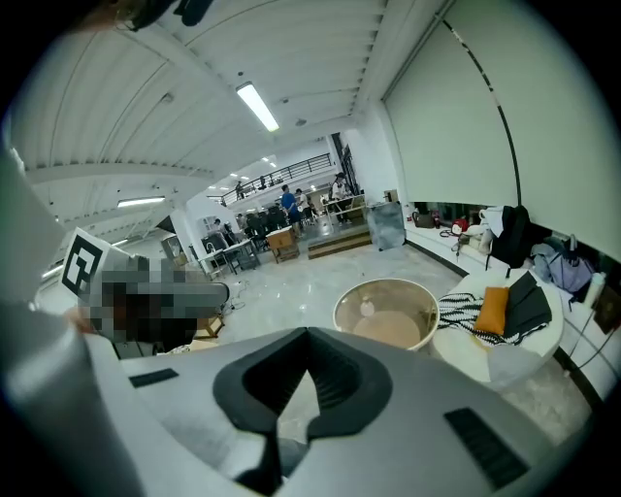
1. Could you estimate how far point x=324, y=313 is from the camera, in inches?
59.1
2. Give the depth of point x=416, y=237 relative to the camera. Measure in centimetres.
199.5
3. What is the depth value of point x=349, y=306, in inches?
37.7
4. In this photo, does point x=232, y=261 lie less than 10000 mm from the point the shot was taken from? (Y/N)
Y
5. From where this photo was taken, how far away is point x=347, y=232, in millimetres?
3389
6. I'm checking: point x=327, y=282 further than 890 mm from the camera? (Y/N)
Y
